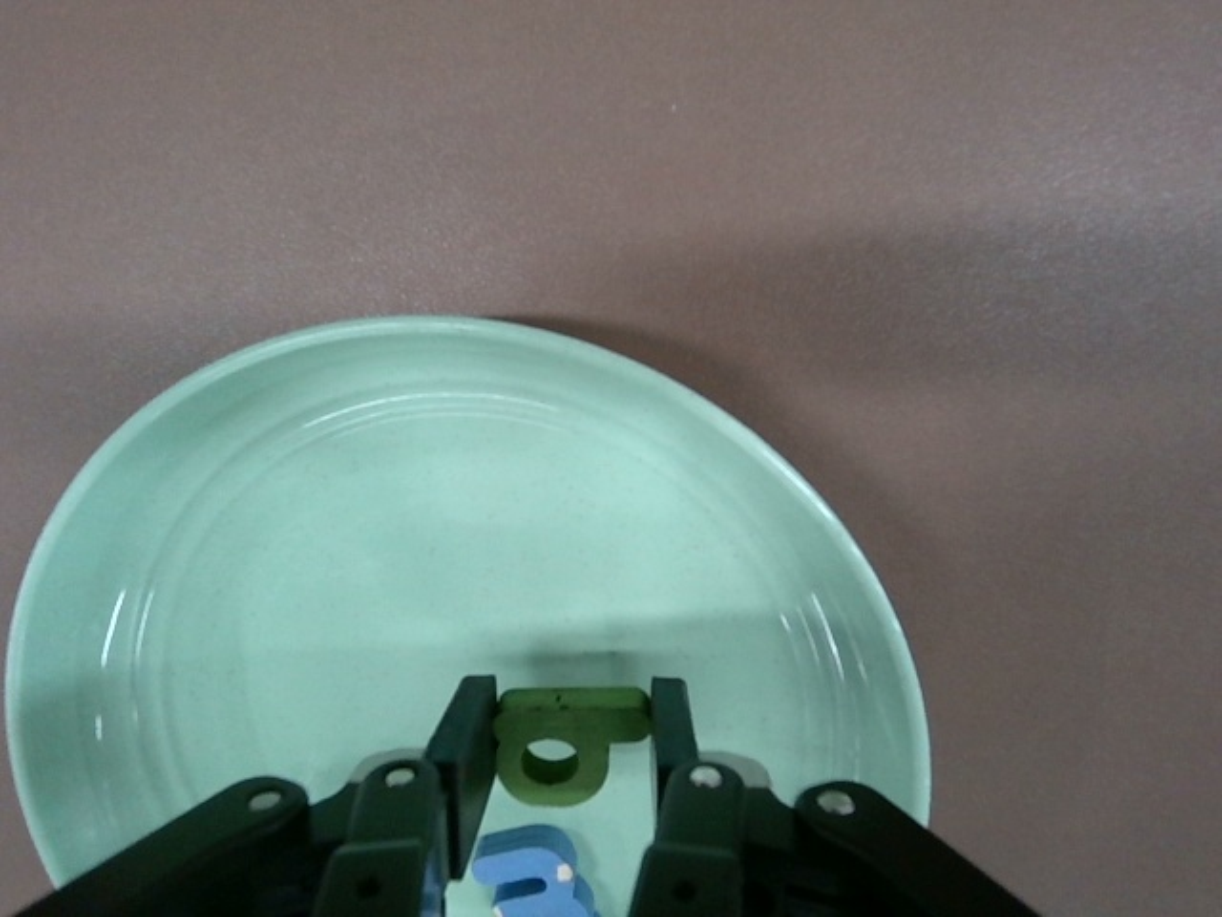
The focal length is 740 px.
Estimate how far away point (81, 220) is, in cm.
16.4
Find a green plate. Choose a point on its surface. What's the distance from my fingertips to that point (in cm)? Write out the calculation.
Where the fingertips would meet: at (570, 746), depth ≈ 16.4 cm
Green plate: at (375, 511), depth ≈ 16.8 cm
Ahead = object depth − fingertip depth = 16.8 − 16.4 = 0.4 cm
Right of the fingertips ≈ -4.5 cm
Down from the fingertips ≈ -5.2 cm
Distance = √(ahead² + right² + down²) = √(0.4² + (-4.5)² + (-5.2)²) = 6.9 cm
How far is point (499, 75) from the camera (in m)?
0.150
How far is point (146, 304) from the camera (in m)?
0.167
